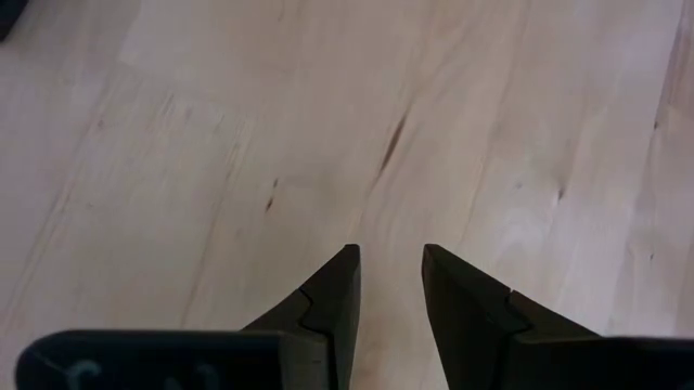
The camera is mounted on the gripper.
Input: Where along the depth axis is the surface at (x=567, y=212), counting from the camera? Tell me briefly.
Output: Around 16.6 cm.
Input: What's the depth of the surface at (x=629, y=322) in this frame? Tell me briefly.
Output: Roughly 17.7 cm from the viewpoint.
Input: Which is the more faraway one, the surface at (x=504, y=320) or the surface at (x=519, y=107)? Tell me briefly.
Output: The surface at (x=519, y=107) is the farther one.
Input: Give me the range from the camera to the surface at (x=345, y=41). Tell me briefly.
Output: I'd say 13.4 cm.
